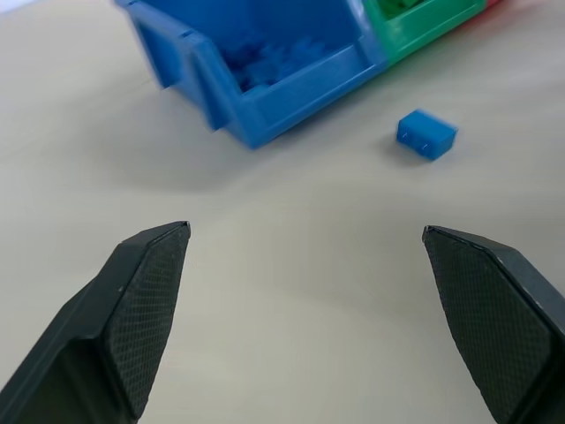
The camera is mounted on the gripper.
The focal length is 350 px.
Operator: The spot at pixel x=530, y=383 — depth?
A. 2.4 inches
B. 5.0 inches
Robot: A
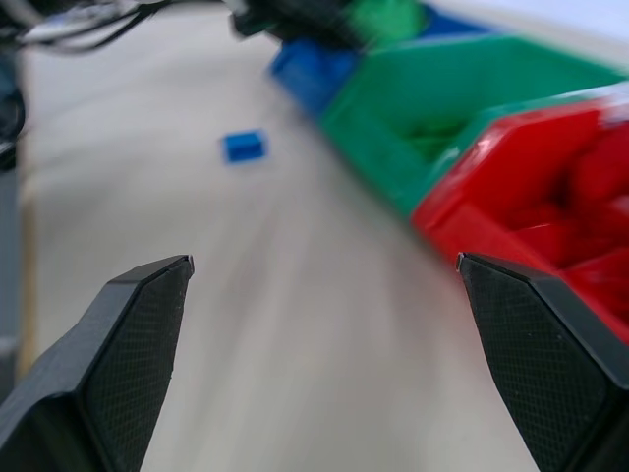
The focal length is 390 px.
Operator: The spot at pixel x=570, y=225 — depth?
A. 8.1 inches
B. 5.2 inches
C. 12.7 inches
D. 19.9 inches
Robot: A
